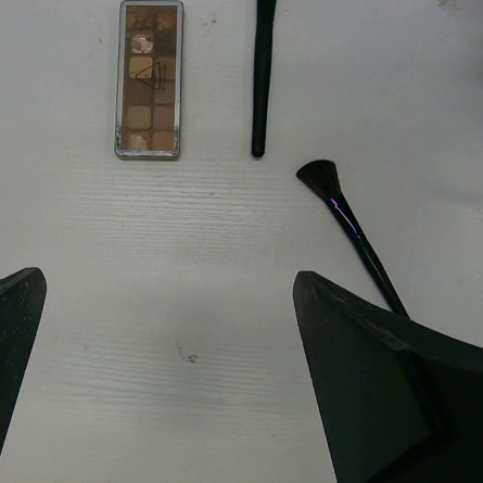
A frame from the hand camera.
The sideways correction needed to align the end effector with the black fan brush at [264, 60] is 6.8 centimetres to the right.
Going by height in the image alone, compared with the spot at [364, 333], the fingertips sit higher.
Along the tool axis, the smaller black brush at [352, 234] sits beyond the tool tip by 12.3 centimetres.
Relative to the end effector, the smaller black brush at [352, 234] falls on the right.
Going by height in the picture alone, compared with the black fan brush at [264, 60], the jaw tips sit lower.
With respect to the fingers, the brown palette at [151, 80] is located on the left.
